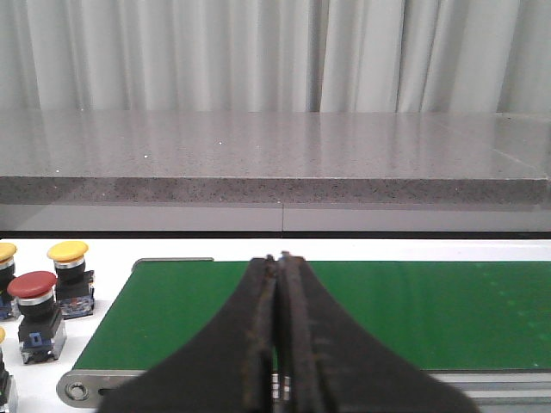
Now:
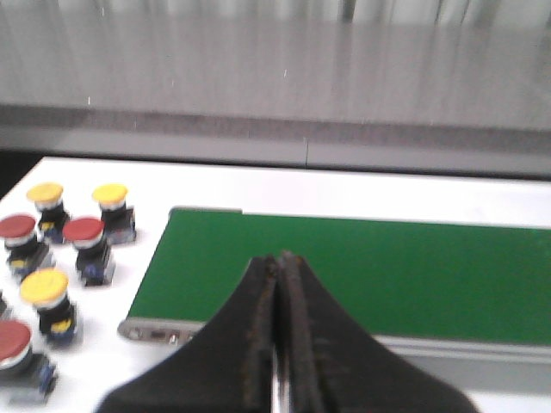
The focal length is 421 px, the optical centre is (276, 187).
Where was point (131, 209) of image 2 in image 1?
[90, 272]
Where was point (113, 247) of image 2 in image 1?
[65, 318]
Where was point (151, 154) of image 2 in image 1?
[120, 226]
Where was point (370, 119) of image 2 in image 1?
[343, 177]
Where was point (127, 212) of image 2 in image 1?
[86, 275]
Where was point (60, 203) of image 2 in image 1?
[11, 265]
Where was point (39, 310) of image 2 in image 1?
out of view
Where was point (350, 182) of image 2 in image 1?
[329, 243]
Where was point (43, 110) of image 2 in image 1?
[7, 183]
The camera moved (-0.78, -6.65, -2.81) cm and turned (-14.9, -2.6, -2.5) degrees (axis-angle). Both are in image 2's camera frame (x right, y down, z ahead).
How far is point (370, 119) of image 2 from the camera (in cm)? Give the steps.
In image 1: (343, 177)
Lens distortion: small
Corrected for the turn = (343, 177) rotated by (14.9, 2.6, 2.5) degrees = (369, 67)
Parallax in y = 67 - 119 = -52 px
Pixels from centre = 67 - 187 = -120 px
Depth = (focal length * move down - pixels from centre * move ahead) / parallax = (421 * (-6.65) - (-120) * (-2.81)) / (-52) = (-2799.65 - 337.2) / (-52) = -3136.85 / (-52) = 60.3 cm
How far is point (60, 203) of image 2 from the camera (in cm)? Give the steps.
In image 1: (11, 265)
Lens distortion: small
Corrected for the turn = (11, 265) rotated by (14.9, 2.6, 2.5) degrees = (39, 143)
Parallax in y = 143 - 203 = -60 px
Pixels from centre = 143 - 187 = -44 px
Depth = (focal length * move down - pixels from centre * move ahead) / parallax = (421 * (-6.65) - (-44) * (-2.81)) / (-60) = (-2799.65 - 123.64) / (-60) = -2923.29 / (-60) = 48.7 cm
